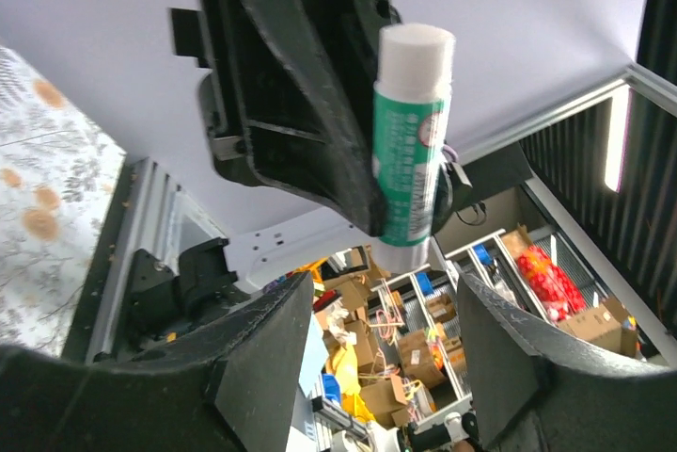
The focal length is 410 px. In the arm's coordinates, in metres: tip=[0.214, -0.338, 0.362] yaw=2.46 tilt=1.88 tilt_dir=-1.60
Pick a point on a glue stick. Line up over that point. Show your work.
Glue stick: pixel (415, 51)
Going straight down, the gripper lands: left of the image
Error right in the image ≈ -0.056 m (measured parallel to the ground, though from here the point appears right of the landing spot)
Error up in the image ≈ -0.045 m
Image right, in the arm's axes = (cos(yaw), sin(yaw)) = (cos(2.46), sin(2.46)) = (-0.777, 0.630)
Image up, in the arm's axes = (-sin(yaw), cos(yaw)) = (-0.630, -0.777)
Move = error right × image right + error up × image up = -0.056 × (-0.777, 0.630) + (-0.045) × (-0.630, -0.777) = (0.072, 0.000) m
Goal = tip + move = (0.214, -0.338) + (0.072, 0.000) = (0.286, -0.338) m
Distance to move = √(0.072² + 0.000²) = 0.072 m
Lined up before moving (within 0.02 m)? 0.072 ≥ 0.02, so no
